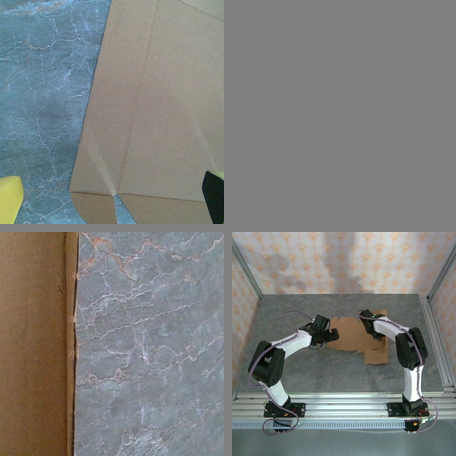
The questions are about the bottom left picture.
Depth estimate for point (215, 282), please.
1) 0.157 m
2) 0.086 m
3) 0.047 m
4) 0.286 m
4)
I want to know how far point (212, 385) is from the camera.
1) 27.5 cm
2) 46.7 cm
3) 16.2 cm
1)
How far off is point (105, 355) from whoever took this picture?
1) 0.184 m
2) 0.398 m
1)
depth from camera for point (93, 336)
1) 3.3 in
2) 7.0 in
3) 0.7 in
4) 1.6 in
2)
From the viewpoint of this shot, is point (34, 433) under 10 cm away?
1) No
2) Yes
1)
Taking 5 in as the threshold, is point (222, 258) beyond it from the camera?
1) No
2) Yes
2)
